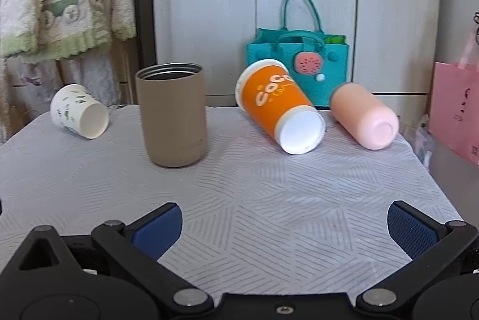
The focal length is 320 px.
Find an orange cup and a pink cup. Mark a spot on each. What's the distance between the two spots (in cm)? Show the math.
Orange cup: pixel (277, 106), depth: about 37.5 cm
Pink cup: pixel (363, 116), depth: about 37.9 cm
Gap in the image plane: about 10.4 cm
Depth gap = 37.9 - 37.5 = 0.4 cm
Straight-line distance = sqrt(gap in the image plane^2 + depth gap^2) = sqrt(10.4^2 + 0.4^2) = 10.4 cm
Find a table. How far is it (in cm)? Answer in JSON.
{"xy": [236, 198], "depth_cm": 29.5}
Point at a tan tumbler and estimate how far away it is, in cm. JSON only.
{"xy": [171, 115], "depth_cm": 31.0}
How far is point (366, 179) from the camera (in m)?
0.34
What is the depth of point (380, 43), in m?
1.10
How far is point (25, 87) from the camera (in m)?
1.08
